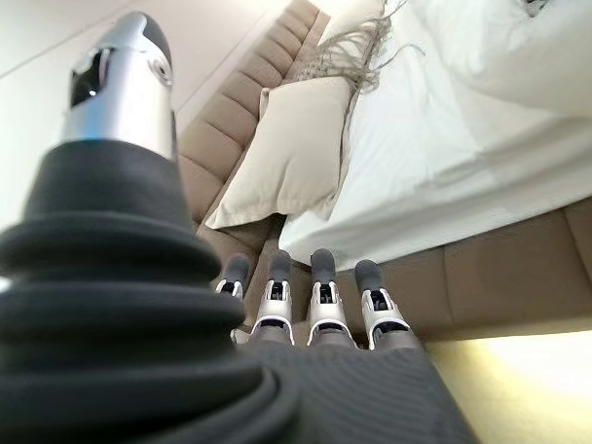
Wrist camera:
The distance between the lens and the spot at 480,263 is 55.5 centimeters.
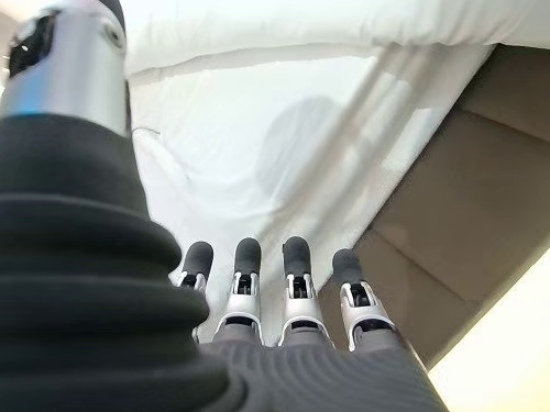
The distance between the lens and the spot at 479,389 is 56.0 centimeters.
